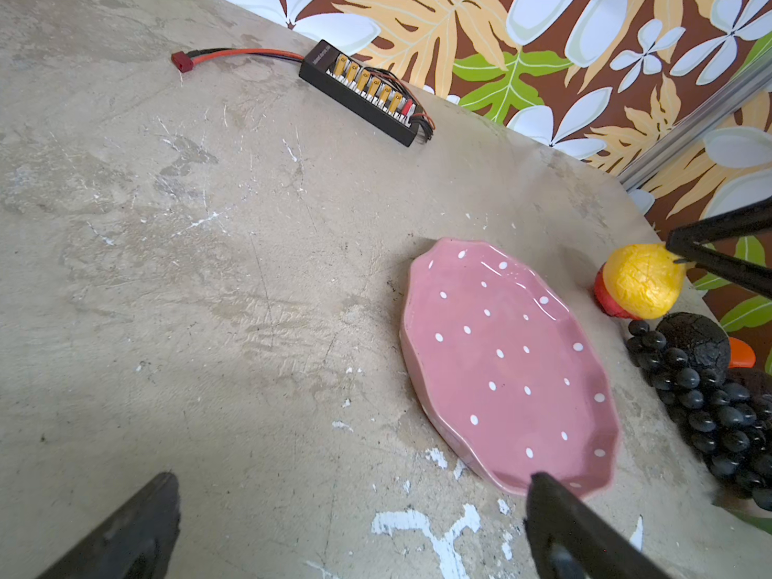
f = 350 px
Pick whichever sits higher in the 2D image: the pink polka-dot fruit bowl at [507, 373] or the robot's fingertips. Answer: The pink polka-dot fruit bowl at [507, 373].
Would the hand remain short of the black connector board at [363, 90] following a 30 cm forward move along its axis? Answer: Yes.
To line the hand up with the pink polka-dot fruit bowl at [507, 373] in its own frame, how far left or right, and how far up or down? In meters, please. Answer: 0.117 m right and 0.082 m down.
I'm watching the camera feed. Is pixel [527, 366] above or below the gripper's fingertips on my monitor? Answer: Above.
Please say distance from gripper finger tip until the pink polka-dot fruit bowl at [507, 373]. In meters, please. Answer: ~0.207 m.
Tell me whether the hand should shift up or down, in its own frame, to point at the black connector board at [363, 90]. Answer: Up.
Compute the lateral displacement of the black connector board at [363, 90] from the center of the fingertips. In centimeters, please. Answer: 1.2 cm right.
